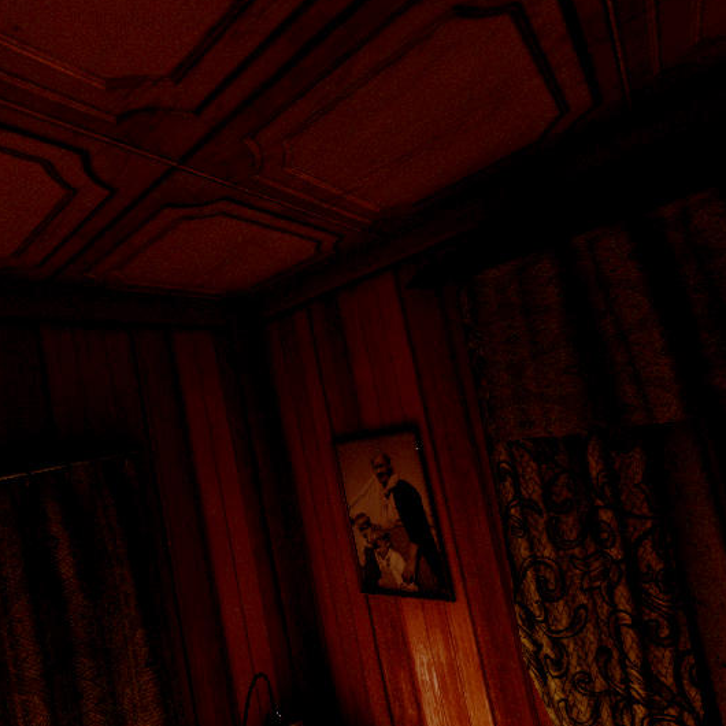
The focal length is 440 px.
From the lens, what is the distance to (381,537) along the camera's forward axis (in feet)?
5.64

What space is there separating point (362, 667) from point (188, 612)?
761mm

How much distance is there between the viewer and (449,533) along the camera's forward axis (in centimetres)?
155

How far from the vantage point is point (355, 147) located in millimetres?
1071

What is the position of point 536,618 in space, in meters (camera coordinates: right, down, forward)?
(0.49, 0.73, 1.22)

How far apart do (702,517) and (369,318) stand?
1195 millimetres

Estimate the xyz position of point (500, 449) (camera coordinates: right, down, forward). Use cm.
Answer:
(40, 26, 127)

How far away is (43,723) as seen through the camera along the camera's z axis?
1133mm

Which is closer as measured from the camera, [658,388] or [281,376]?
[658,388]

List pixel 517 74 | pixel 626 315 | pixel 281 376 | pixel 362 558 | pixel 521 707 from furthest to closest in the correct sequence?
pixel 281 376 > pixel 362 558 > pixel 521 707 > pixel 626 315 > pixel 517 74

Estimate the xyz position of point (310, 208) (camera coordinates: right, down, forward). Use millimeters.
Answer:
(-157, -460, 1330)

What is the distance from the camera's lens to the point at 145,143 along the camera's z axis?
0.91 meters

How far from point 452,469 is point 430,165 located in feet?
3.23

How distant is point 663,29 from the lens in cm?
89

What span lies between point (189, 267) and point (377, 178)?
760 millimetres

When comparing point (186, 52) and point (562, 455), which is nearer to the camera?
point (186, 52)

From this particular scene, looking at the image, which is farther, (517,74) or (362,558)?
(362,558)

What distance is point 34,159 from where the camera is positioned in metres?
0.89

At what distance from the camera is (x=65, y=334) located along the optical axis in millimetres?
1513

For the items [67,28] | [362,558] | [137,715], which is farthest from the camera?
[362,558]

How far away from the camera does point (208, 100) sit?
835mm

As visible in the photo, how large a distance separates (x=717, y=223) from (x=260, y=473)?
5.97 ft

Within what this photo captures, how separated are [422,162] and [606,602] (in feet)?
4.15
